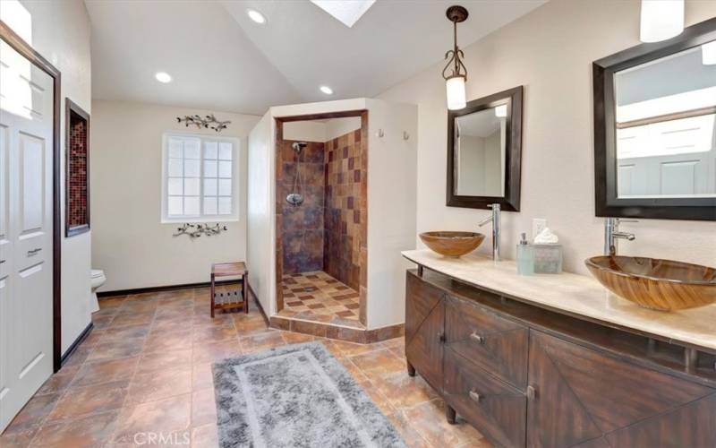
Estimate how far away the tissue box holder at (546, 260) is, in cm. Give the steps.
Endpoints: (548, 243), (548, 273)
True size ≈ 15.5 cm
Size in the image = 273 − 243 = 30 px
Focal length ≈ 340 px
Depth = focal length × true size ÷ size in the image = 340 × 15.5 ÷ 30 = 175.7 cm
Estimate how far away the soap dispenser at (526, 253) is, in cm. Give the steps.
Endpoints: (525, 232), (524, 274)
True size ≈ 21.6 cm
Size in the image = √((525 − 524)² + (274 − 232)²) = 42 px
Depth = focal length × true size ÷ size in the image = 340 × 21.6 ÷ 42 = 174.9 cm
